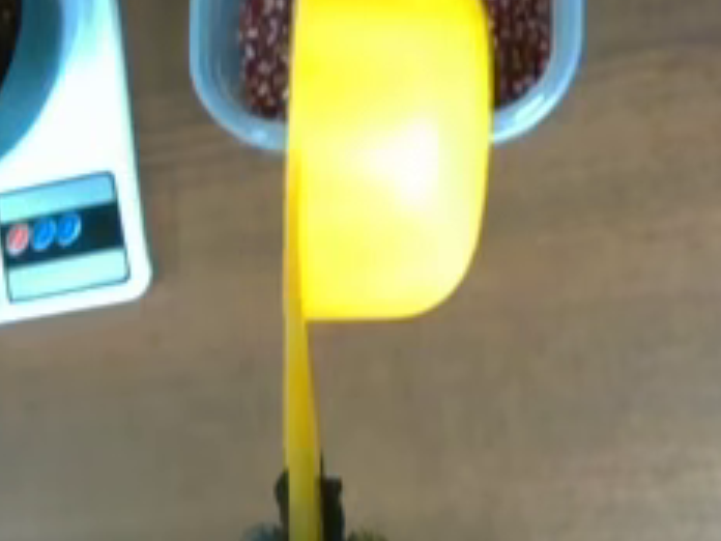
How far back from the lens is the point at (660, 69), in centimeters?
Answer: 45.0 cm
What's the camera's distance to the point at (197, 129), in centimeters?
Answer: 50.0 cm
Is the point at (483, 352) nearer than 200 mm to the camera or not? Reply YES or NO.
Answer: NO
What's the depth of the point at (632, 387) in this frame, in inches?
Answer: 17.4 in
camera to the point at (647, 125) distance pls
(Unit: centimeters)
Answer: 44.9 cm
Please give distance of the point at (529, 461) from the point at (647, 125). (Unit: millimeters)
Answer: 157 mm
